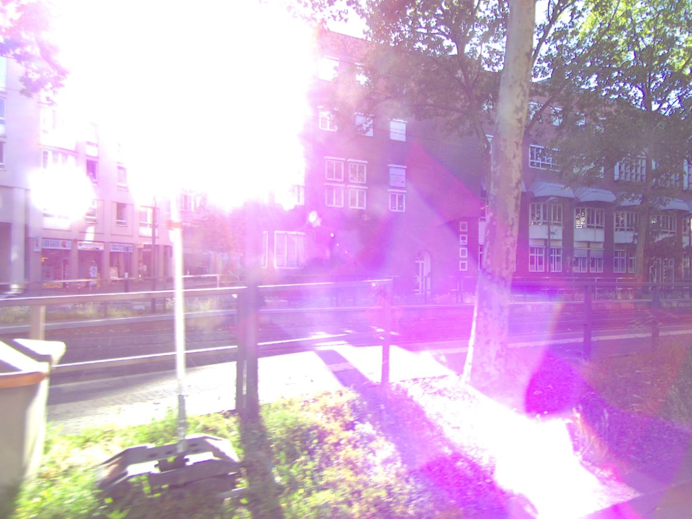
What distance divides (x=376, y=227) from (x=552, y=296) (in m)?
15.7

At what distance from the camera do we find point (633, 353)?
6.28 m

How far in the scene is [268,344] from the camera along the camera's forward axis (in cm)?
872

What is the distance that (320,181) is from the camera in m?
31.4

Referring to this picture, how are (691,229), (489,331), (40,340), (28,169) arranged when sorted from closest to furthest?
1. (489,331)
2. (40,340)
3. (28,169)
4. (691,229)

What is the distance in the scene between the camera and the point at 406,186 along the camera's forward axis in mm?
34155

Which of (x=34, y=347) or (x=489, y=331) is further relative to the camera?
(x=34, y=347)

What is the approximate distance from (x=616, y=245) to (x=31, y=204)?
48794mm

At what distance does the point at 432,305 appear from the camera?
1511 centimetres

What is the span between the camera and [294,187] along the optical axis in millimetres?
30684

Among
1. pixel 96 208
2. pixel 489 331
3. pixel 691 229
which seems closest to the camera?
pixel 489 331

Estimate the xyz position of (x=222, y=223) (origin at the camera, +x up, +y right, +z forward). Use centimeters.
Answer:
(356, -1286, 4821)

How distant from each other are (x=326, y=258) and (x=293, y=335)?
855 inches

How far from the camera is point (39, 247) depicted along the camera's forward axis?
1210 inches

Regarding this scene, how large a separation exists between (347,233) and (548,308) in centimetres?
1719

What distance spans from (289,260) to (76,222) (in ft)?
53.0

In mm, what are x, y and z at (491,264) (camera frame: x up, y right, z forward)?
(-52, 1537, 4757)

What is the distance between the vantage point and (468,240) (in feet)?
120

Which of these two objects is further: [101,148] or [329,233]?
[101,148]

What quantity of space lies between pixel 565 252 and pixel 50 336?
134ft

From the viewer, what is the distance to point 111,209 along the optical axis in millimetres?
35712

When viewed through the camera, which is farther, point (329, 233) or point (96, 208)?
point (96, 208)

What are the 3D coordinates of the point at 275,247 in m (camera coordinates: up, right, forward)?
(0.76, -4.60, 30.16)
